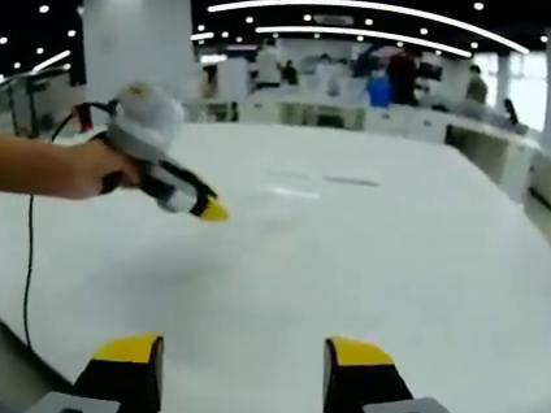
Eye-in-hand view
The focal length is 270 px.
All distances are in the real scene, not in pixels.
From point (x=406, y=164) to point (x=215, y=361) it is 764 mm.
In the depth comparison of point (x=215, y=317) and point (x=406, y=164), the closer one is point (x=215, y=317).
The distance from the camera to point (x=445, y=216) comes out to 483 mm.
